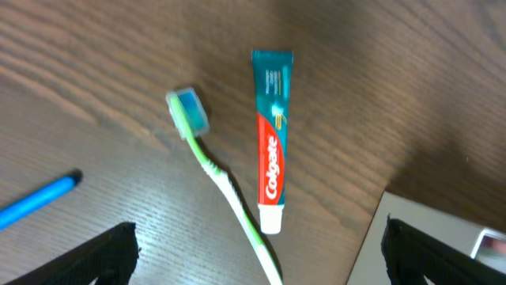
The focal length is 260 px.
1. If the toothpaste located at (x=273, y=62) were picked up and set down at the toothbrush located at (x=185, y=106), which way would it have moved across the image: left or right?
Left.
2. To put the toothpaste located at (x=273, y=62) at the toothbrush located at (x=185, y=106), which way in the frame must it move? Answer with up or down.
Down.
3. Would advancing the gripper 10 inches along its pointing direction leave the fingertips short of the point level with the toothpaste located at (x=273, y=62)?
No.
